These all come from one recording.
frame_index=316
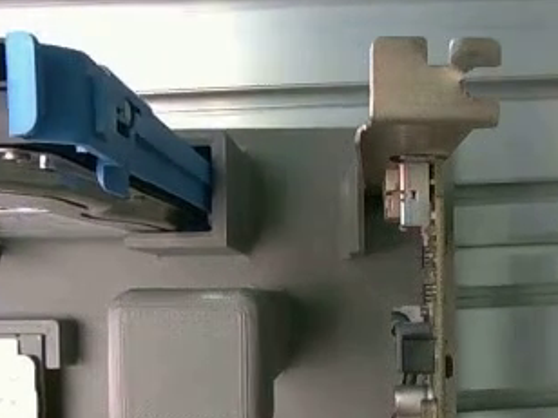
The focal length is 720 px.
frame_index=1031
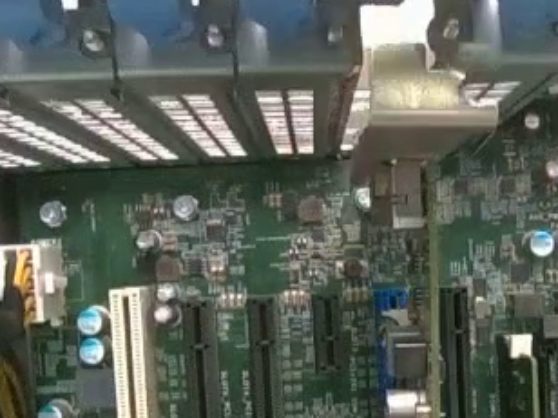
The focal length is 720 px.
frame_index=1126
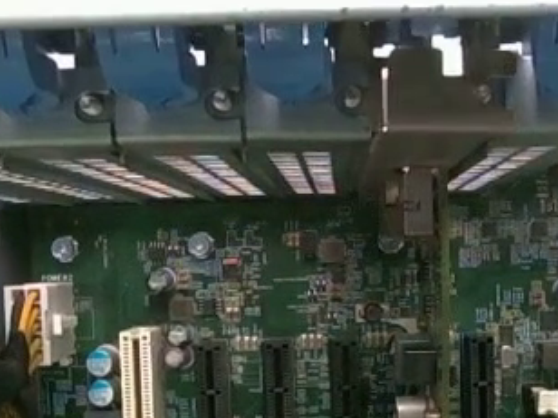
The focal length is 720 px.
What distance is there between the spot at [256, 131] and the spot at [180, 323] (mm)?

121 millimeters

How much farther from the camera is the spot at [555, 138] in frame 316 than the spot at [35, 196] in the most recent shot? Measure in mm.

69 millimeters

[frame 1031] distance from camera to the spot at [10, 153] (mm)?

203 millimeters

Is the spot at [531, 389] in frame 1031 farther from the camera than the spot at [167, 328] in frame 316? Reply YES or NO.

YES

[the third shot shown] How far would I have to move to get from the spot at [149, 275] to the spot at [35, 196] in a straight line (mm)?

42 millimeters

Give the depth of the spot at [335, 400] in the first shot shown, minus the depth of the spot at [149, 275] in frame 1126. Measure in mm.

38 millimeters

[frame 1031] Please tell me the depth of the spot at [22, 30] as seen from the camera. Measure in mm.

122 millimeters

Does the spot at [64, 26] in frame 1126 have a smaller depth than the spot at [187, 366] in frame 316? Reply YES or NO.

YES

